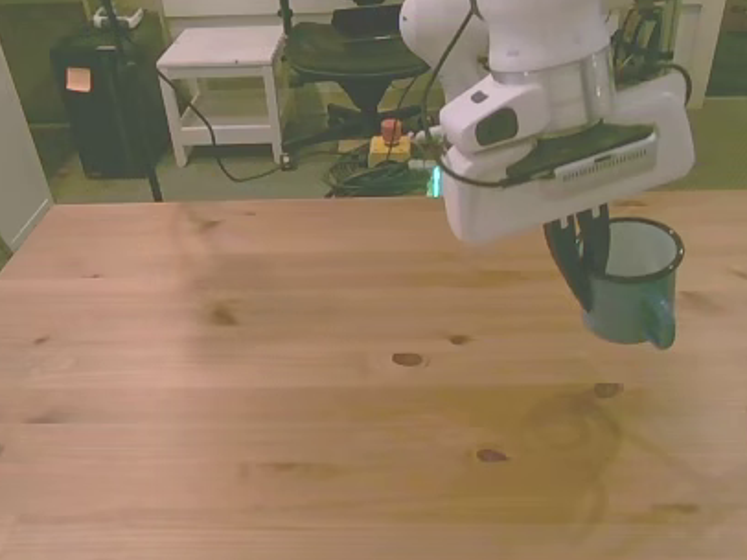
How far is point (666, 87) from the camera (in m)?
0.55
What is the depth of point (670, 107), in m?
0.55
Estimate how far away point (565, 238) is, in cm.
58.8
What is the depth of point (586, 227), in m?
0.59
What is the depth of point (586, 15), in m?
0.49
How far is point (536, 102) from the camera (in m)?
0.51
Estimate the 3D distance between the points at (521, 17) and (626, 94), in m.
0.12
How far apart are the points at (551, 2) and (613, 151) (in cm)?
13.6
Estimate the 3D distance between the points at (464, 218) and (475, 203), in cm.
1.4
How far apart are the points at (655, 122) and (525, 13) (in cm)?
14.9
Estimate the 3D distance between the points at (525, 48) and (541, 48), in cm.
1.2
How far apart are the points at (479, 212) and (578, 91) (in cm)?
11.5
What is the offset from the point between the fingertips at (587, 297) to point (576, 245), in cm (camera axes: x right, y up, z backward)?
-2.0, 4.5, 3.6
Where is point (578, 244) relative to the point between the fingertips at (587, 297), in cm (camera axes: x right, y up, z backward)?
-1.8, 4.6, 3.6
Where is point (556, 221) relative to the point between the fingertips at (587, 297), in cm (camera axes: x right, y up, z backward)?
-3.9, 6.4, 4.8
